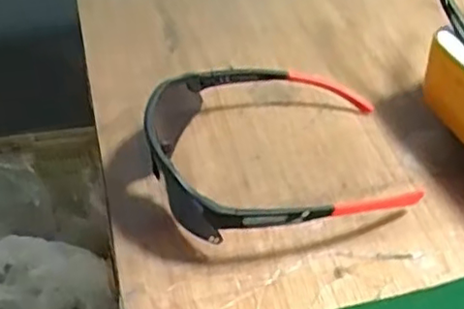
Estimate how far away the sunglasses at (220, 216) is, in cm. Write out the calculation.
Edge pixels: (148, 150), (373, 106)
Real span ≈ 16.0 cm
Span in pixels = √((373 - 148)² + (150 - 106)²) = 229 px
Focal length ≈ 630 px
Distance = focal length · real span / span in pixels = 630 · 16.0 / 229 = 44.0 cm
